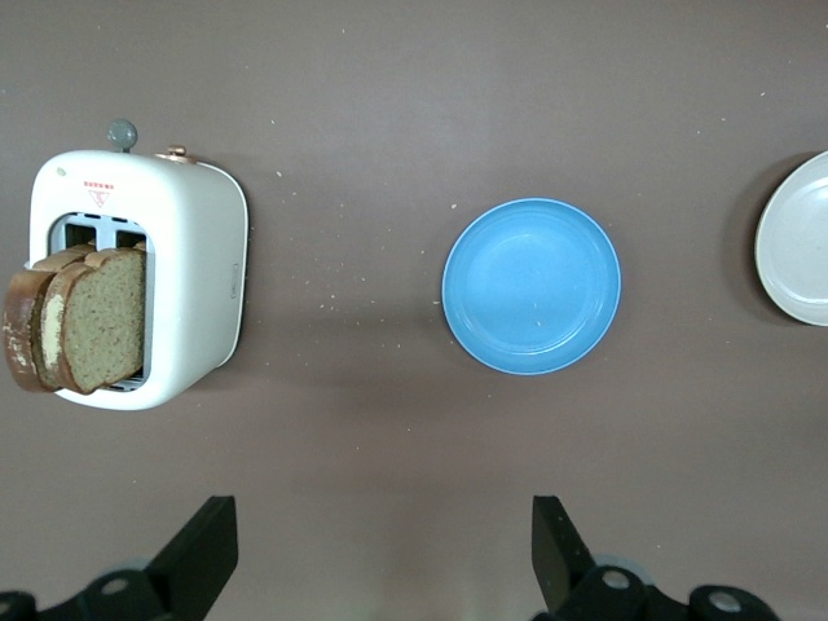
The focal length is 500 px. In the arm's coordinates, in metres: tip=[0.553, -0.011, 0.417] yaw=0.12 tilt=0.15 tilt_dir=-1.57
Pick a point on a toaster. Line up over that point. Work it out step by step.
Toaster: pixel (171, 201)
Spot straight below the gripper: (415, 281)
Error right in the picture ≈ -0.194 m
Error up in the picture ≈ 0.097 m
Picture right, in the arm's axes = (cos(yaw), sin(yaw)) = (cos(0.12), sin(0.12)) = (0.993, 0.120)
Picture up, in the arm's axes = (-sin(yaw), cos(yaw)) = (-0.120, 0.993)
Move = error right × picture right + error up × picture up = -0.194 × (0.993, 0.120) + 0.097 × (-0.120, 0.993) = (-0.204, 0.073) m
New position = tip + move = (0.553, -0.011) + (-0.204, 0.073) = (0.349, 0.062) m
Length of the move = √((-0.204)² + 0.073²) = 0.217 m
Lined up to begin with (within 0.02 m)? 0.217 ≥ 0.02, so no
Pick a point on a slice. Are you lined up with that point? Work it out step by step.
Slice: pixel (93, 307)
Spot straight below the gripper: (415, 281)
Error right in the picture ≈ -0.240 m
Error up in the picture ≈ 0.020 m (measured parallel to the ground, though from here the point appears below the landing spot)
Picture right, in the arm's axes = (cos(yaw), sin(yaw)) = (cos(0.12), sin(0.12)) = (0.993, 0.120)
Picture up, in the arm's axes = (-sin(yaw), cos(yaw)) = (-0.120, 0.993)
Move = error right × picture right + error up × picture up = -0.240 × (0.993, 0.120) + 0.020 × (-0.120, 0.993) = (-0.241, -0.009) m
New position = tip + move = (0.553, -0.011) + (-0.241, -0.009) = (0.312, -0.020) m
Length of the move = √((-0.241)² + (-0.009)²) = 0.241 m
Lined up (within 0.02 m)? 0.241 ≥ 0.02, so no
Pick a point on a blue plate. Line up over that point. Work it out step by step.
Blue plate: pixel (533, 272)
Spot straight below the gripper: (415, 281)
Error right in the picture ≈ 0.134 m
Error up in the picture ≈ 0.009 m
Picture right, in the arm's axes = (cos(yaw), sin(yaw)) = (cos(0.12), sin(0.12)) = (0.993, 0.120)
Picture up, in the arm's axes = (-sin(yaw), cos(yaw)) = (-0.120, 0.993)
Move = error right × picture right + error up × picture up = 0.134 × (0.993, 0.120) + 0.009 × (-0.120, 0.993) = (0.132, 0.025) m
New position = tip + move = (0.553, -0.011) + (0.132, 0.025) = (0.685, 0.014) m
Length of the move = √(0.132² + 0.025²) = 0.134 m
Lined up to begin with (within 0.02 m)? 0.134 ≥ 0.02, so no
